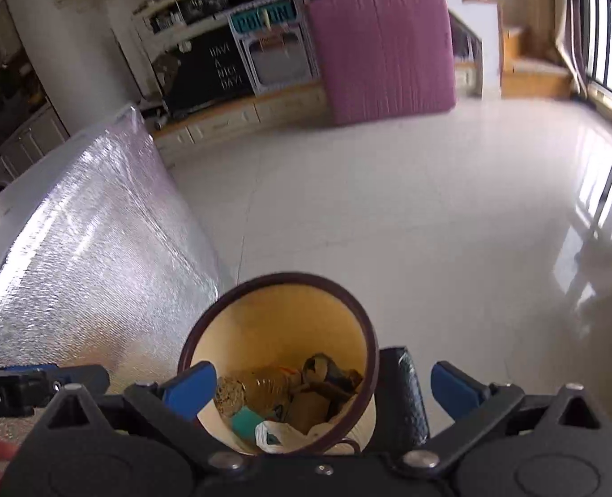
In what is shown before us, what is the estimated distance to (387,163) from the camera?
58.81 inches

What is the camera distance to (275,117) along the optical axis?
202.3 centimetres

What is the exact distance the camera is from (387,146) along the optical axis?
1.602 metres

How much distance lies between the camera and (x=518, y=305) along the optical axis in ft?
2.761

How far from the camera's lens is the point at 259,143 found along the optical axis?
6.472 feet

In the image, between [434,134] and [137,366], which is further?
[434,134]

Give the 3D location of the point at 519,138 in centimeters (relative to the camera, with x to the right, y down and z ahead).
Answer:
(110.4, -61.6, 143.0)

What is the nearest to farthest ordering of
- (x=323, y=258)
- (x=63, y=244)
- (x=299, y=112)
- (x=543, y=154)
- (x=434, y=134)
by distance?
(x=63, y=244), (x=323, y=258), (x=543, y=154), (x=434, y=134), (x=299, y=112)

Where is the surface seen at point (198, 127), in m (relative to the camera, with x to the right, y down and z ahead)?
(-0.723, -0.817, 2.058)

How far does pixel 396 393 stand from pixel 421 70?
166.6cm

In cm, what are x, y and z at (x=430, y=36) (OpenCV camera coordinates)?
(62.9, -115.0, 142.2)

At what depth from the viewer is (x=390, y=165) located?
1474 mm

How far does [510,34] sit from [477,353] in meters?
2.282

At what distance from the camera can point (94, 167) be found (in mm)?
406

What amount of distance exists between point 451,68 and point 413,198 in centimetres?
92.9

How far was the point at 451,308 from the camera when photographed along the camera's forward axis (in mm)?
903

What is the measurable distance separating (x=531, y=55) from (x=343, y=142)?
176.3cm

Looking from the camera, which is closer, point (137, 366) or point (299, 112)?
point (137, 366)

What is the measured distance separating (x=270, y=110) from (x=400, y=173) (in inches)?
40.18

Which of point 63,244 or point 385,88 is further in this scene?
point 385,88

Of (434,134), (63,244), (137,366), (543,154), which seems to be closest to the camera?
(63,244)

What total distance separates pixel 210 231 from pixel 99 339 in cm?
113.5

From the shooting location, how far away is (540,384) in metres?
0.664
